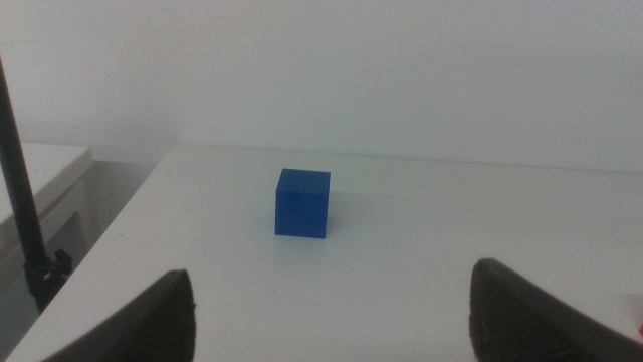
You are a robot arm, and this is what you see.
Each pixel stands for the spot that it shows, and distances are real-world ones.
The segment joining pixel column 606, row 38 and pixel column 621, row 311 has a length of 13.7in.
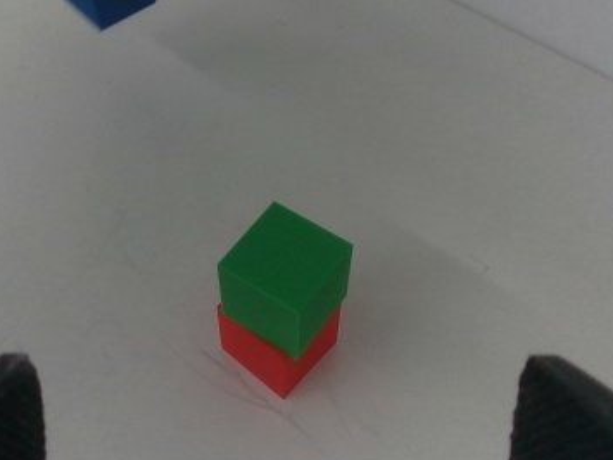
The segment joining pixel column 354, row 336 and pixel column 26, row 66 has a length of 13.5in.
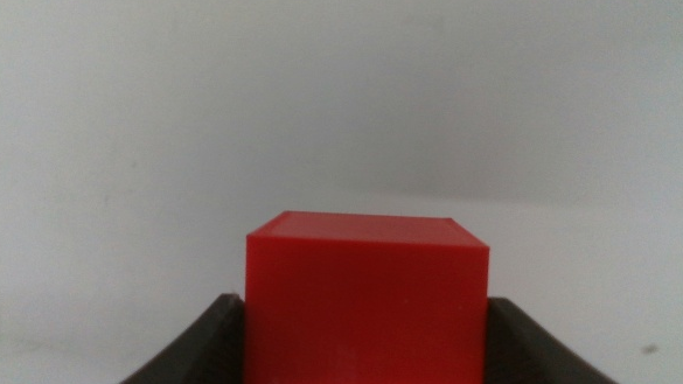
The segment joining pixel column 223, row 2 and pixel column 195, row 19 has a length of 0.6in.
